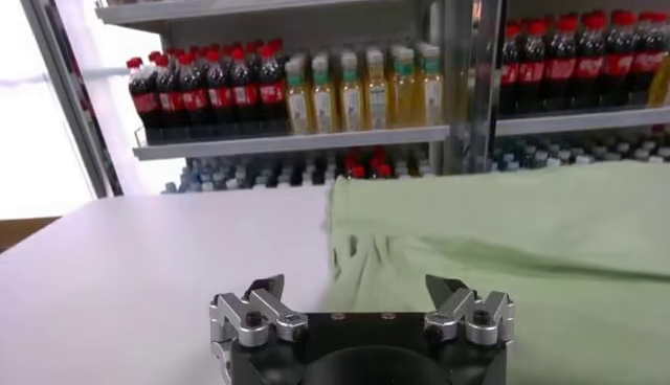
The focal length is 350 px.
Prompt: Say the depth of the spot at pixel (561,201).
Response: ~0.360 meters

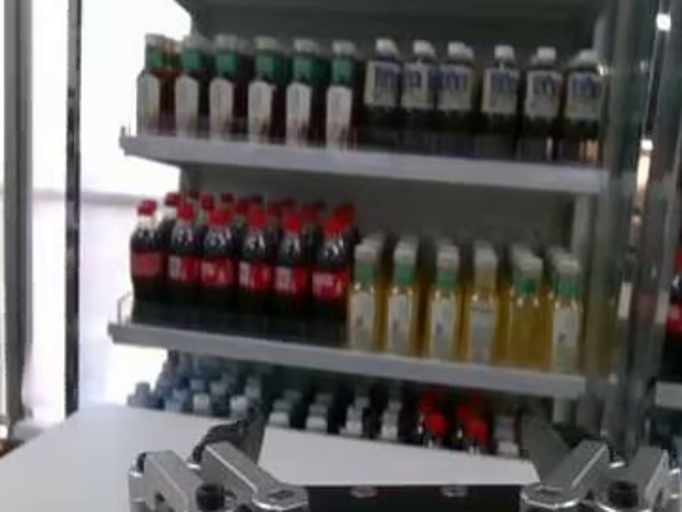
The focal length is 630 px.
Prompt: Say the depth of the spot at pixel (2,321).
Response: ~1.967 meters

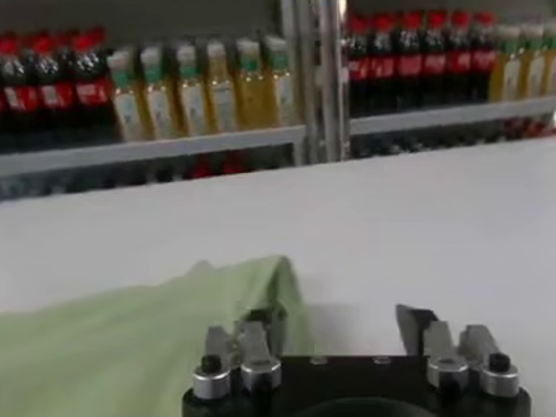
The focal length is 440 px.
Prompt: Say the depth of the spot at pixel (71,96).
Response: ~0.988 meters

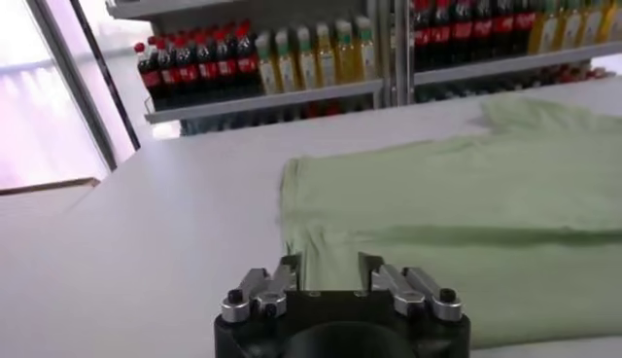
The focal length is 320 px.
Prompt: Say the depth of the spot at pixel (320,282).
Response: ~0.298 meters

